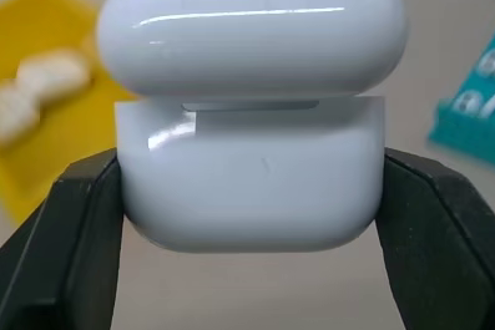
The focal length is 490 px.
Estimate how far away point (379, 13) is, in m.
0.07
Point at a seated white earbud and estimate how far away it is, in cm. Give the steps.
Pixel: (251, 151)
Endpoints: (116, 116), (383, 107)
Apparent span = √((383 − 116)² + (116 − 107)²) = 267 px
Real span ≈ 4.9 cm
Distance = focal length × real span ÷ apparent span = 490 × 4.9 ÷ 267 = 9.0 cm
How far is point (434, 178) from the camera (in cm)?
7.8
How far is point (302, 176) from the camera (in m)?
0.09
